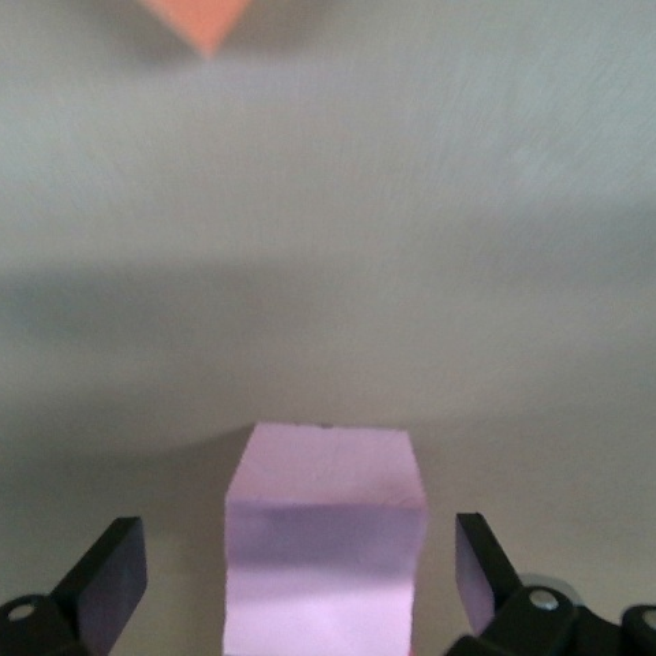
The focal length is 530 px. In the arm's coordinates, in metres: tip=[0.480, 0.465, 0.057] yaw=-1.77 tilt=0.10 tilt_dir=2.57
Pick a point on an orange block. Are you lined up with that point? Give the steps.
Orange block: pixel (200, 23)
Where the gripper would land: (302, 522)
Offset right in the picture: about -0.030 m
Offset up in the picture: about 0.153 m
Picture right, in the arm's axes = (cos(yaw), sin(yaw)) = (cos(-1.77), sin(-1.77)) = (-0.198, -0.980)
Picture up, in the arm's axes = (-sin(yaw), cos(yaw)) = (0.980, -0.198)
Move = offset right * picture right + offset up * picture up = -0.030 * (-0.198, -0.980) + 0.153 * (0.980, -0.198) = (0.156, -0.001) m
Target = tip + move = (0.480, 0.465) + (0.156, -0.001) = (0.636, 0.464) m
Length of the move = sqrt(0.156^2 + (-0.001)^2) = 0.156 m
Lined up (within 0.02 m)? 0.156 >= 0.02, so no
